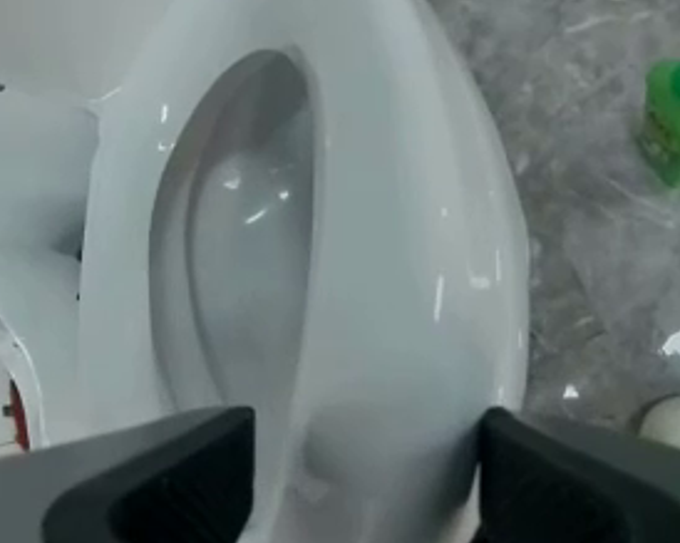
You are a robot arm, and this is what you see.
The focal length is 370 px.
Q1. Tell me the distance between the camera and the point at (58,308).
[a] 0.813 m
[b] 1.729 m
A1. a

Q2. Let me know the depth of the point at (641,70).
[a] 0.397 m
[b] 0.862 m
A2. a

Q3. Which is farther away in this picture, the point at (495,16) or the point at (68,375)?
[a] the point at (68,375)
[b] the point at (495,16)
A3. a

Q4. How much distance lies between the point at (641,70) and the point at (68,375), point to point?
[a] 1.264 m
[b] 4.068 m
[c] 1.866 m
[d] 2.755 m
A4. a

Q5. Identify the one closer to the camera: the point at (527,167) or the point at (634,259).
[a] the point at (634,259)
[b] the point at (527,167)
A5. a

Q6. the depth at the point at (591,323)?
[a] 0.796 m
[b] 0.452 m
A6. b

